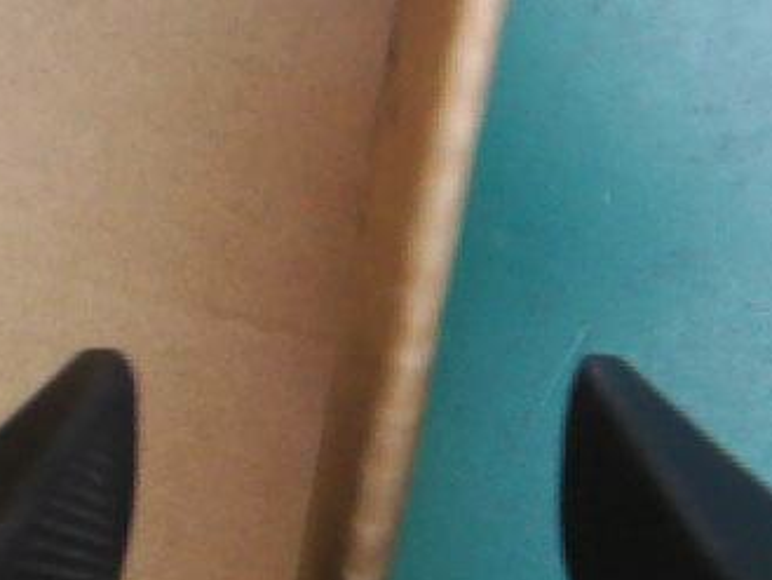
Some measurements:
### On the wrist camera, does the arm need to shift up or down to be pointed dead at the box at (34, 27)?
up

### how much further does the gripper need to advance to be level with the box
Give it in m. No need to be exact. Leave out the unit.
0.08

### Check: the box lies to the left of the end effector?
yes

